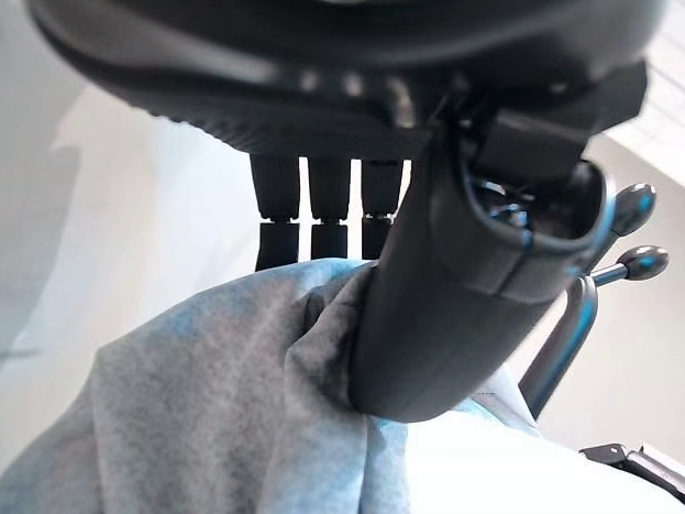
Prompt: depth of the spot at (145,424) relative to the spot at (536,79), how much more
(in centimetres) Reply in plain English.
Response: Depth difference is 3.7 centimeters.

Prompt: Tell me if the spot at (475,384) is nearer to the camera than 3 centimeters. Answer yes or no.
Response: no

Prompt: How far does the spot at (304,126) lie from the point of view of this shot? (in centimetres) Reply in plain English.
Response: It's 6.5 centimeters away.

